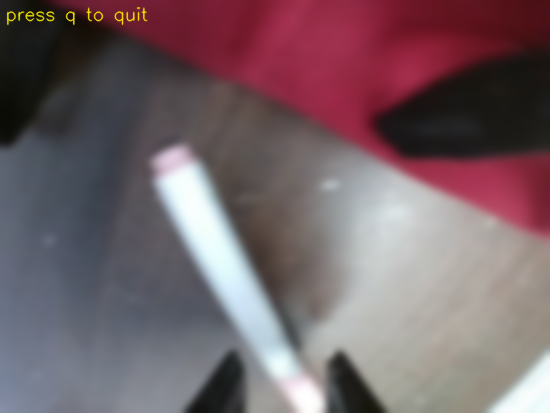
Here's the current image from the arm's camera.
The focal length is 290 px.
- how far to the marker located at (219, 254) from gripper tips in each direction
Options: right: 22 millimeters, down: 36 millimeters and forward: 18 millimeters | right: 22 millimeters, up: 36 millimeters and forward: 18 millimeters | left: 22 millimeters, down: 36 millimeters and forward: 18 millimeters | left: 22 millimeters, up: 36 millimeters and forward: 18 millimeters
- left: 22 millimeters, up: 36 millimeters and forward: 18 millimeters
